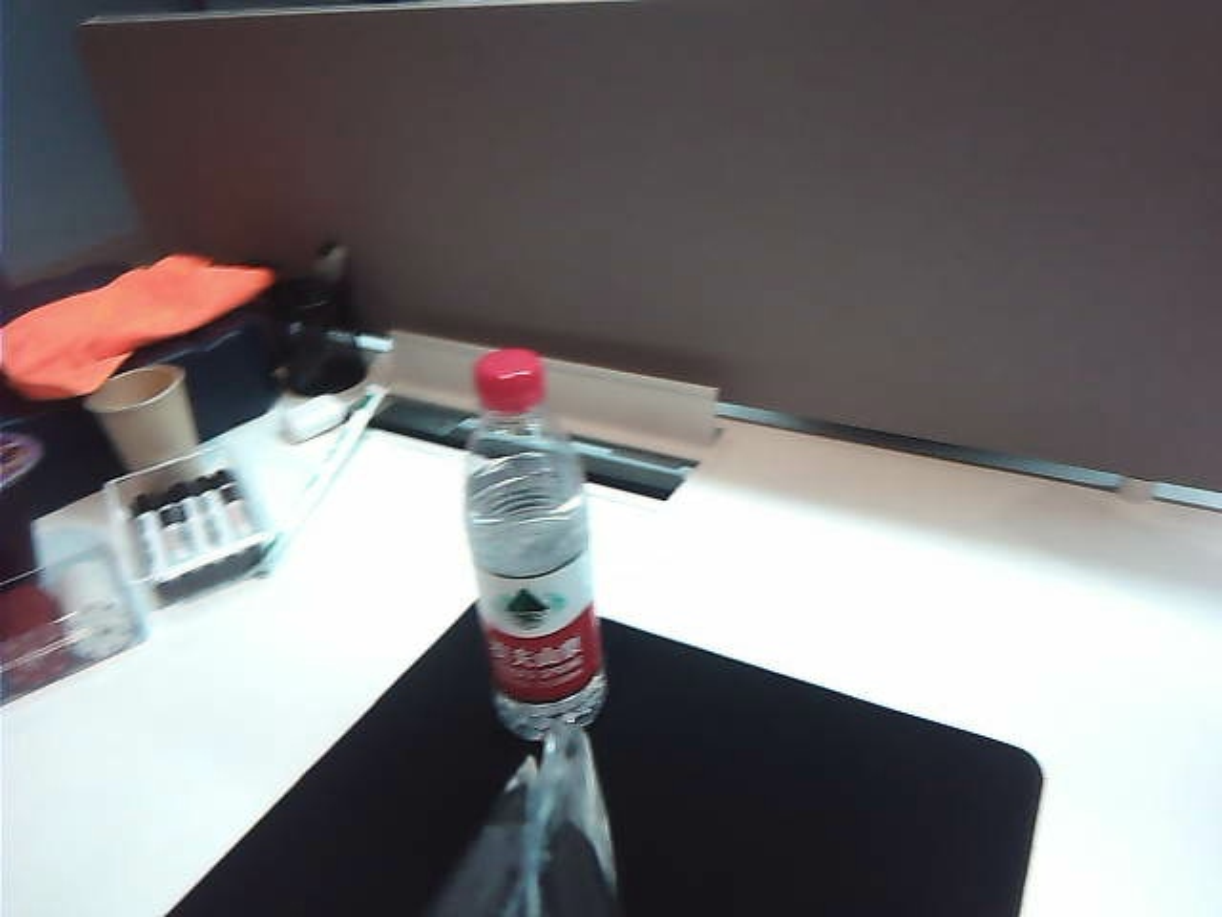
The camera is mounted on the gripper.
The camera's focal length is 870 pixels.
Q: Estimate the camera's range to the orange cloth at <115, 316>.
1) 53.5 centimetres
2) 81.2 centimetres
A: 2) 81.2 centimetres
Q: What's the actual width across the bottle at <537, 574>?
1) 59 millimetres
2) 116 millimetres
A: 1) 59 millimetres
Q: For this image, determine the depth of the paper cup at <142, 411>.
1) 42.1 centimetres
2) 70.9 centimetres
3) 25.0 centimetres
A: 2) 70.9 centimetres
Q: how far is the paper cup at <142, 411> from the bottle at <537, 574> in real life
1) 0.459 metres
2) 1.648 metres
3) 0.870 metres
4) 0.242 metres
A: 1) 0.459 metres
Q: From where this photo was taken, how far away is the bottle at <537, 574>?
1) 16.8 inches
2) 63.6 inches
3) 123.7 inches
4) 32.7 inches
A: 1) 16.8 inches
